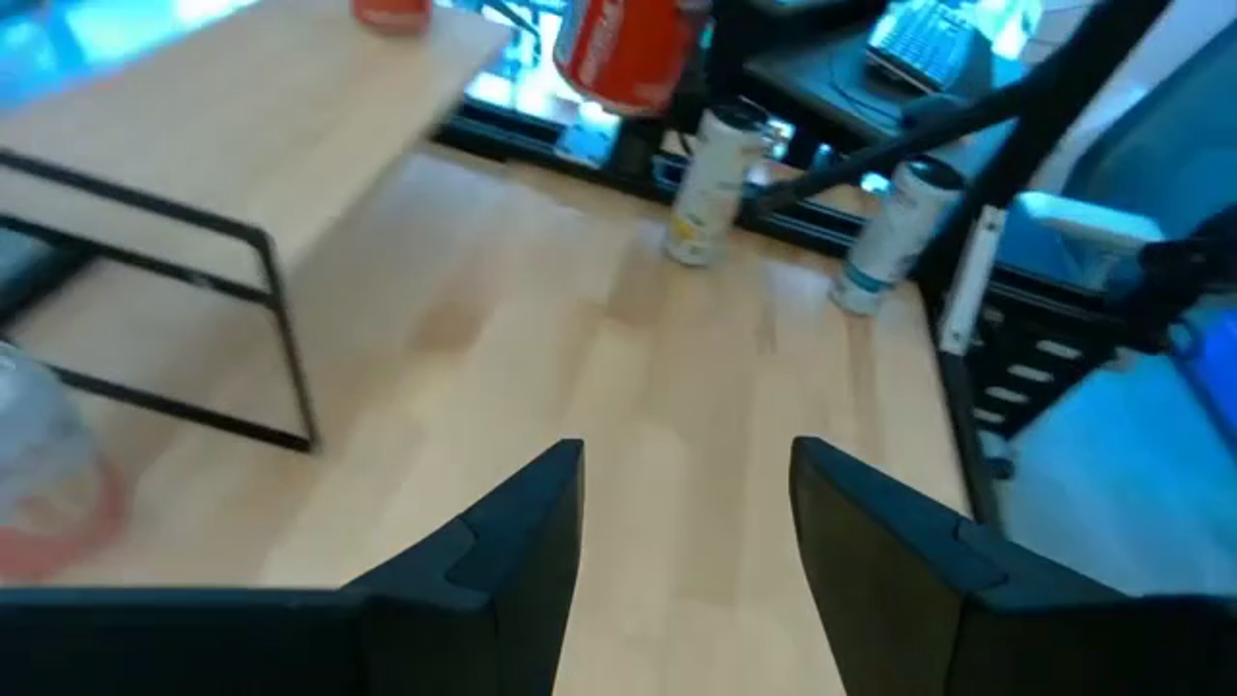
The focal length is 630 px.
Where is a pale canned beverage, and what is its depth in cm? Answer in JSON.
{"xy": [727, 138], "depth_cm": 53.0}
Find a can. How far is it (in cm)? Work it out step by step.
Position in the image: (924, 186)
Edges: (851, 309), (940, 160)
Span in the image = √((940 − 851)² + (309 − 160)²) = 174 px
Physical span ≈ 15.9 cm
Distance from the camera = focal length × physical span / span in the image = 630 × 15.9 / 174 = 57.6 cm
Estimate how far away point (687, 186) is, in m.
0.588
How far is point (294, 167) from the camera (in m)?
0.376
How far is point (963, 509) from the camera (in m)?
0.503
